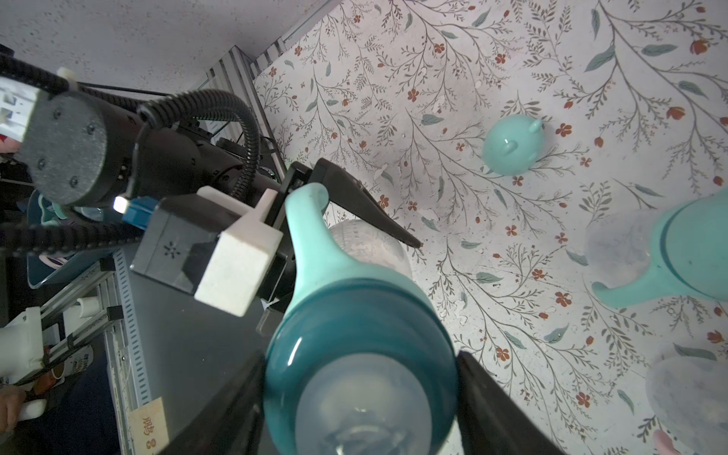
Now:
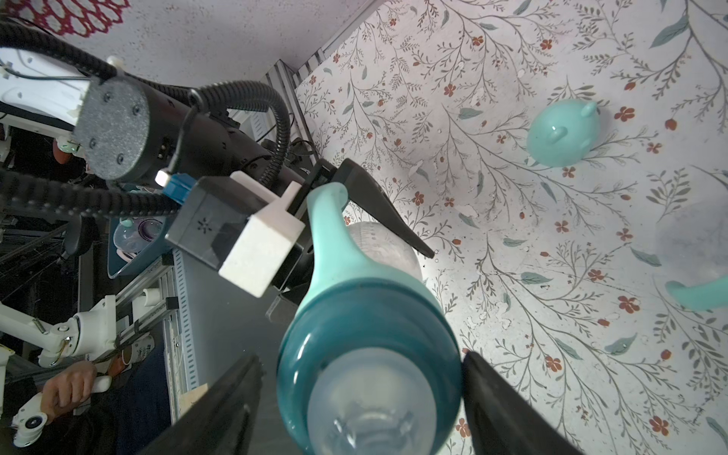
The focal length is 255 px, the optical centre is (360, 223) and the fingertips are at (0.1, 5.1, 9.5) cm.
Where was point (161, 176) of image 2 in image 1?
[119, 201]
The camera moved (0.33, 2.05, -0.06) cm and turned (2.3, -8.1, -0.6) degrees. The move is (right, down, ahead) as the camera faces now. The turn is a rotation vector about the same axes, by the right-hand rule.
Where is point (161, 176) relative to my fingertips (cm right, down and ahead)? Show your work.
Match in image 1: (119, 201)
Lens distortion: small
Corrected for the turn = (119, 201) rotated by (-2.3, 8.1, 0.6) degrees = (180, 211)
Disparity in y = 211 - 176 = 35 px
Pixels from centre = 211 - 223 = -12 px
Depth = (focal length * move down - pixels from centre * move ahead) / disparity = (255 * 2.05 - (-12) * (-0.06)) / 35 = (522.75 - 0.72) / 35 = 522.03 / 35 = 14.9 cm
Right of the camera: about -11.7 cm
Down from the camera: about -2.6 cm
Offset = (right, down, depth) - fingertips = (-11.7, -2.6, 14.9) - (0.1, 5.1, 9.5) = (-11.8, -7.7, 5.4) cm
Between the fingers? no
